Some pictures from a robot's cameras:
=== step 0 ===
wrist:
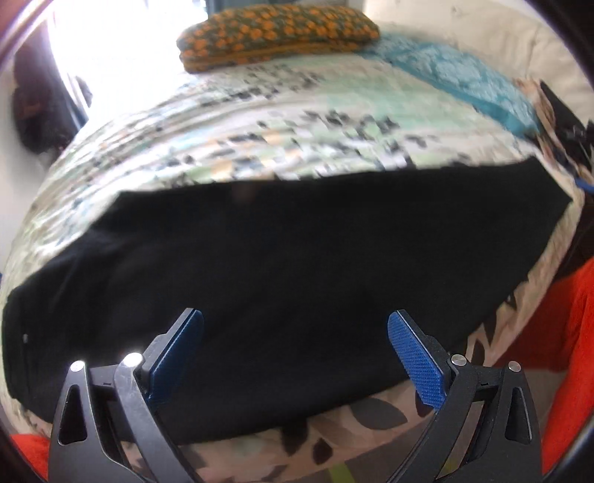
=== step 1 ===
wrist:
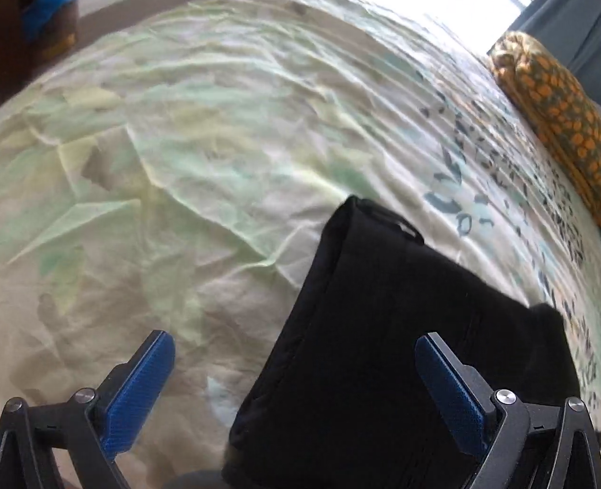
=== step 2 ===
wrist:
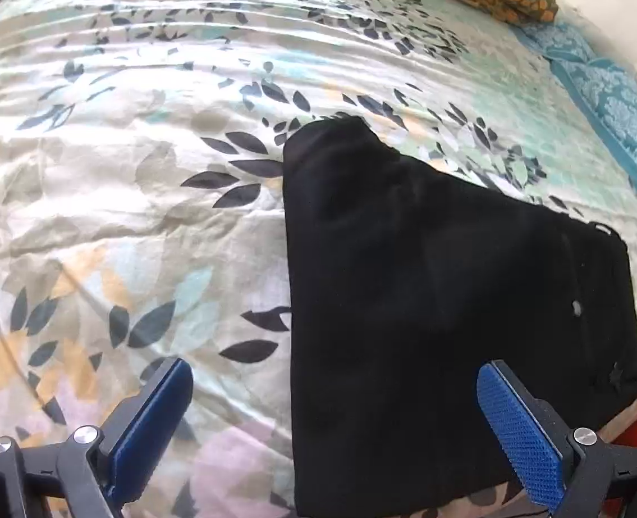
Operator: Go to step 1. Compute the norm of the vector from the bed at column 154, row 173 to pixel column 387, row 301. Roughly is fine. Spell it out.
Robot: Sixteen centimetres.
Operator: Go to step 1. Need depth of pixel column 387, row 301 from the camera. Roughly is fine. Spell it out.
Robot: Thirteen centimetres.
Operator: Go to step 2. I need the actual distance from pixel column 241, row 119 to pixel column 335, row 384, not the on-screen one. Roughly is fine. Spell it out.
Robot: Twenty-three centimetres.
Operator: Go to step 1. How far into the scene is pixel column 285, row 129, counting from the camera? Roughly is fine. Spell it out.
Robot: Twenty-three centimetres.
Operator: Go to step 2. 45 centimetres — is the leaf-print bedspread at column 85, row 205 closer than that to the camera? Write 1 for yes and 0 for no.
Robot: 1
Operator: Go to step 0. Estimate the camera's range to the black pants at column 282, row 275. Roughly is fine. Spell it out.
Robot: Sixteen centimetres.
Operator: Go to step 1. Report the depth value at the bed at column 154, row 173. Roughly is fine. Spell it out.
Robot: Seventeen centimetres.
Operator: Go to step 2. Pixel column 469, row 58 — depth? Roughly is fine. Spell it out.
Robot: Fifty-seven centimetres.
